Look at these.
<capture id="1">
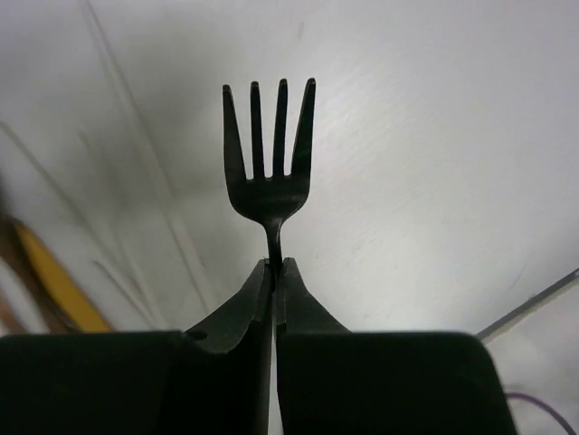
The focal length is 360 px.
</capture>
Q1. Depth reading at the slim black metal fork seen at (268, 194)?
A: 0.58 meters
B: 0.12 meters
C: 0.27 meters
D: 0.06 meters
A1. B: 0.12 meters

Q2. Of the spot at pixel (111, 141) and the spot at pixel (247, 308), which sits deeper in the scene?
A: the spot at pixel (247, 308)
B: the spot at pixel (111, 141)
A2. B: the spot at pixel (111, 141)

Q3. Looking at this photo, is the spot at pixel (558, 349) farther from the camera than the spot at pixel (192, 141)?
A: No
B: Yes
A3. B: Yes

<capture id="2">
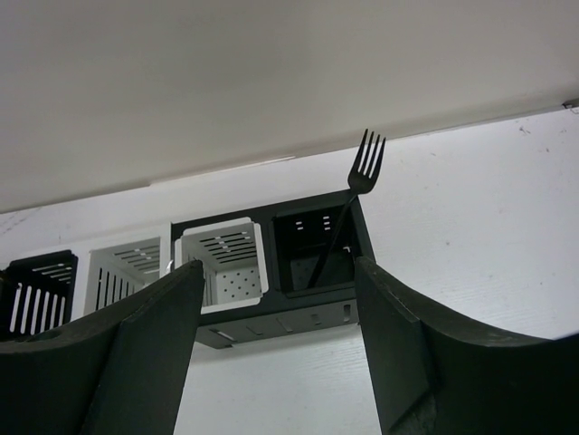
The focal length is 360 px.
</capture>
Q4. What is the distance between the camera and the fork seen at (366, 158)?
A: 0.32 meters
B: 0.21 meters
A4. A: 0.32 meters

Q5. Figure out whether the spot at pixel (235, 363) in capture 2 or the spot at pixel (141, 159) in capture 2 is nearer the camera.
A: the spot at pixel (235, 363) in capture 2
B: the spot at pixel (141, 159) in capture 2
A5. A: the spot at pixel (235, 363) in capture 2

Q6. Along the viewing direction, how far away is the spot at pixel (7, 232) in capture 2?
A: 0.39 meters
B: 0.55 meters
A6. B: 0.55 meters

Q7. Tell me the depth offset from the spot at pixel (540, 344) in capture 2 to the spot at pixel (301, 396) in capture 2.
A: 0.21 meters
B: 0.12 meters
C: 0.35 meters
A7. C: 0.35 meters

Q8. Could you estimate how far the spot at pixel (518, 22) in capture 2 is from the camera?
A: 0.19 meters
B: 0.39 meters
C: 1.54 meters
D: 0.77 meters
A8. B: 0.39 meters

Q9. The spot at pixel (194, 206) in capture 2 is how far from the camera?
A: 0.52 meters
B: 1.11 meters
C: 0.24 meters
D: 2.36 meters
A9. A: 0.52 meters

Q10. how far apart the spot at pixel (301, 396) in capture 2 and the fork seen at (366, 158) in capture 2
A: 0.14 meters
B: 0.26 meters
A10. B: 0.26 meters

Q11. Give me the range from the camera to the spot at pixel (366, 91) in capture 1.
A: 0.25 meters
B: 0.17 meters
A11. B: 0.17 meters

